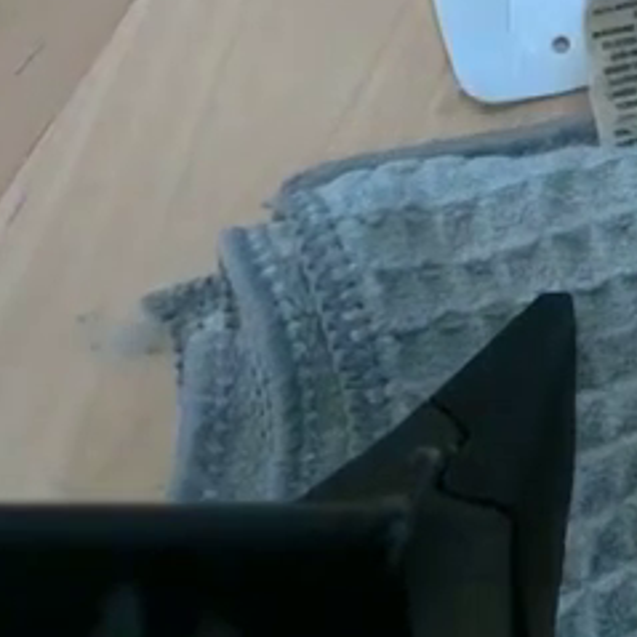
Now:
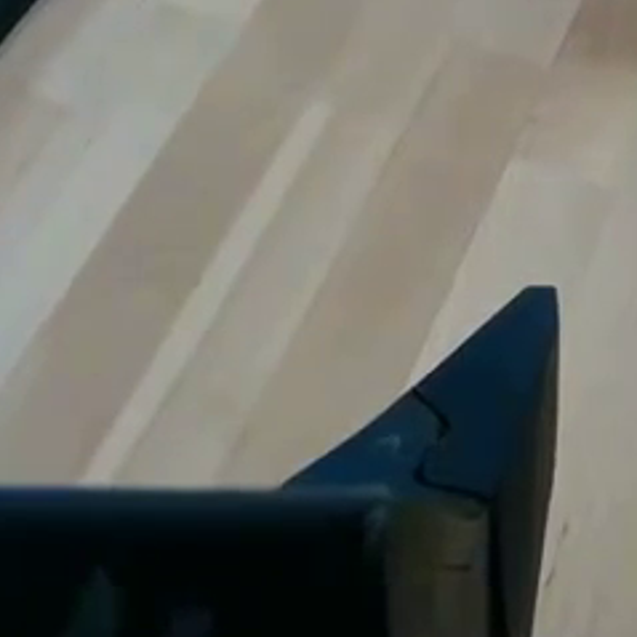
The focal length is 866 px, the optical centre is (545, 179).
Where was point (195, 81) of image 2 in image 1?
out of view
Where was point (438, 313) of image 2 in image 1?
[39, 122]
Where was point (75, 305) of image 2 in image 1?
out of view
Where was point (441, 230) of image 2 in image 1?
out of view
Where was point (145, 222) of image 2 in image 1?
out of view
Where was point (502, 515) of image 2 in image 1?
on the gripper
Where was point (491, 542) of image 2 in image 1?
on the gripper
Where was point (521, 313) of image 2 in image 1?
on the gripper
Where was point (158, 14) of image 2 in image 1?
out of view
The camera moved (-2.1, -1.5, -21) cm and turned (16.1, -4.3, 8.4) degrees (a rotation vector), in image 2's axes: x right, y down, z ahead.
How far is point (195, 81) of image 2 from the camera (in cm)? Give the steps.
Match in image 1: out of view, so can't triangulate
Depth ≈ 38.8 cm
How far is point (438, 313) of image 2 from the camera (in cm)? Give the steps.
Match in image 1: (39, 122)
Lens distortion: small
Without the rotation = (39, 122) rotated by (-16.1, 4.3, -8.4) degrees = (123, 435)
Disparity in x = 123 - 438 = -315 px
Pixels from centre = 123 - 545 = -422 px
Depth = (focal length · move right - pixels from centre · move ahead) / disparity = (866 · (-2.1) - (-422) · (-21)) / (-315) = (-1818.6 - 8862) / (-315) = -10680.6 / (-315) = 33.9 cm
